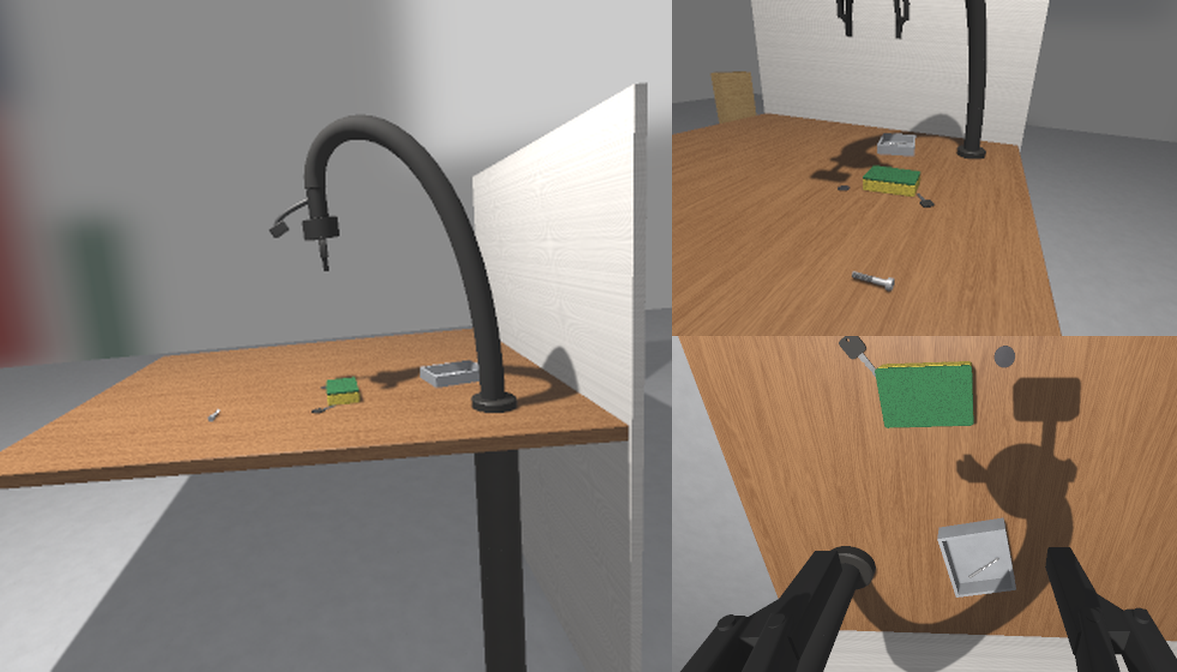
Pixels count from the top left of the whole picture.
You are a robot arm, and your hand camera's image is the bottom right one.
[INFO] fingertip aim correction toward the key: left by 12.3 centimetres / up by 5.3 centimetres
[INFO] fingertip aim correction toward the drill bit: right by 3.9 centimetres / down by 31.0 centimetres
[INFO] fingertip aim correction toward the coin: right by 5.8 centimetres / up by 4.5 centimetres
